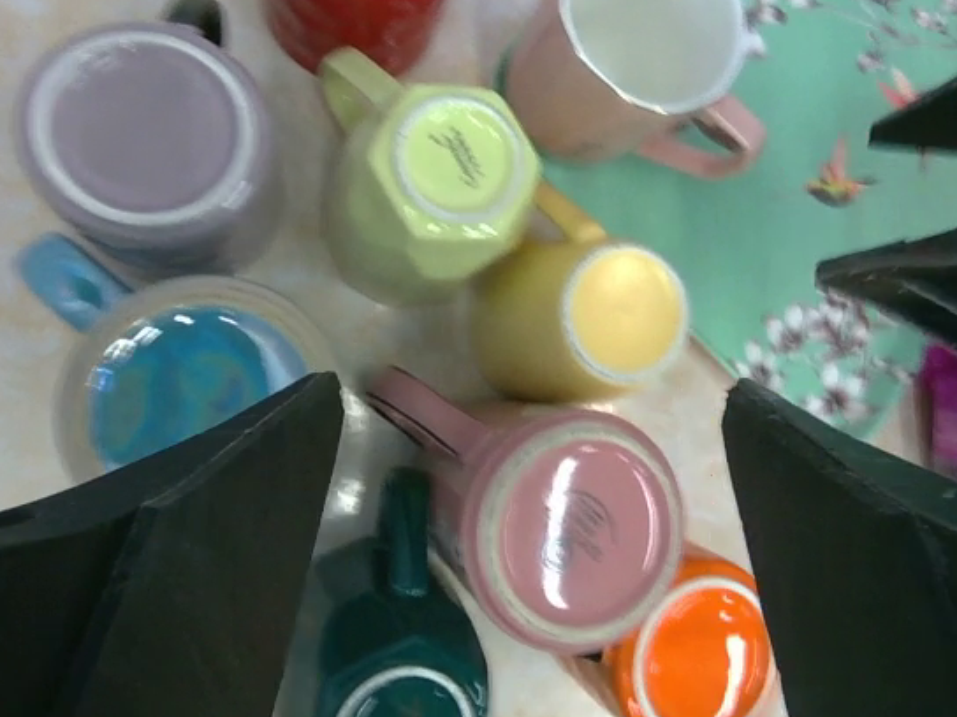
* **side offset from the fingertips to the pink mug at column 558, row 514 (centimetres):** right 1
* **the pink mug at column 558, row 514 offset from the gripper tips along pointing direction (centimetres):** 2
